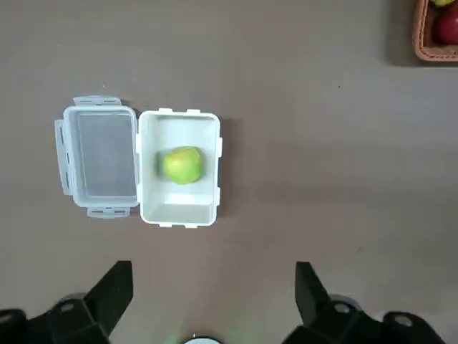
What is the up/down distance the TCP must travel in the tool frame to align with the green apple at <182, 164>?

Up by 2.5 cm

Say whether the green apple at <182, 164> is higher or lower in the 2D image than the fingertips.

Higher

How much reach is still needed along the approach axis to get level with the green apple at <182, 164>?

Approx. 37.5 cm

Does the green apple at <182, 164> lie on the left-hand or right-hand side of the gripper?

Left

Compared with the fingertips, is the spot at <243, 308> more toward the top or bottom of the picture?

Bottom

